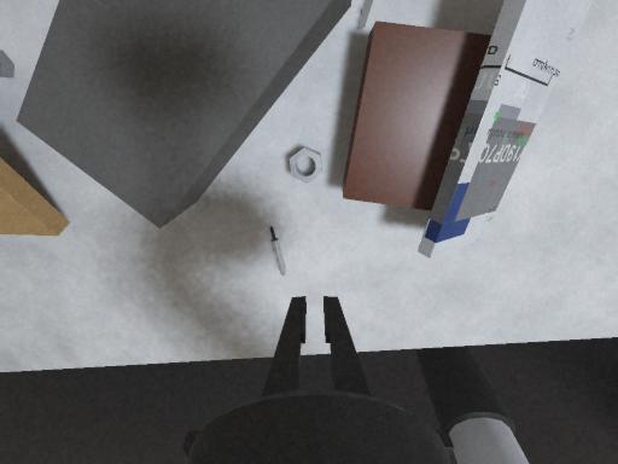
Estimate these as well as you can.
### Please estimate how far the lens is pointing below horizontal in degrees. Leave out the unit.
64

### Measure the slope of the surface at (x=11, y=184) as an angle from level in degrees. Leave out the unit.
90

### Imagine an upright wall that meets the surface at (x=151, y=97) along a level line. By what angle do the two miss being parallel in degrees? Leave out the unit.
90

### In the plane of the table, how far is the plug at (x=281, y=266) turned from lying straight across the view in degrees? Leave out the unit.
79

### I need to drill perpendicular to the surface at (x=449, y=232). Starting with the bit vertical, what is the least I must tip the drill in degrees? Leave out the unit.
38

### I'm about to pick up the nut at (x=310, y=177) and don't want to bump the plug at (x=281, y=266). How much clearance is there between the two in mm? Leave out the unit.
57

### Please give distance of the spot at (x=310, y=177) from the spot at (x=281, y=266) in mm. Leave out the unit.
100

